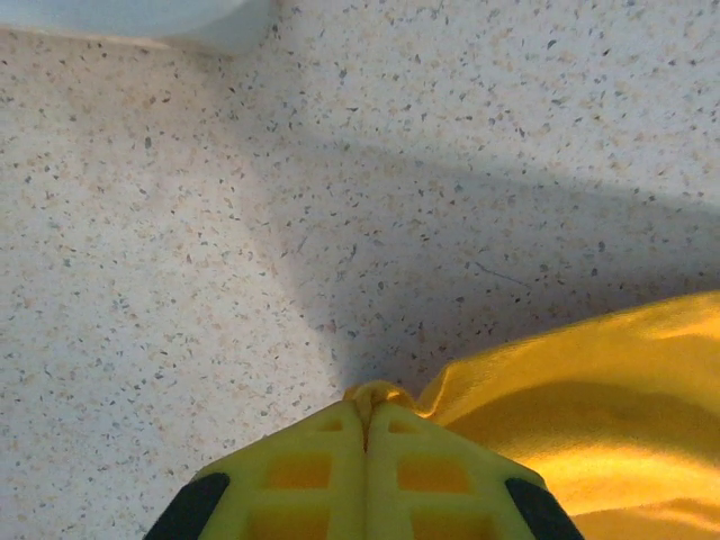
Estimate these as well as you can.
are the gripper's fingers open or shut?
shut, or very nearly
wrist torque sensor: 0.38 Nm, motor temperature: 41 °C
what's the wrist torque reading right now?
the wrist torque reads 0.38 Nm.
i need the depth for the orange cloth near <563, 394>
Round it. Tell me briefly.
Looks like 18 centimetres.
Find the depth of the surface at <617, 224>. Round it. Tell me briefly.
Approximately 19 centimetres.
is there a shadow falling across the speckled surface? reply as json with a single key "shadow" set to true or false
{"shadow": true}
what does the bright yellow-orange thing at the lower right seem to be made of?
soft fabric
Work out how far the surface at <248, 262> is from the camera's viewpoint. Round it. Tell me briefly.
20 centimetres, roughly.
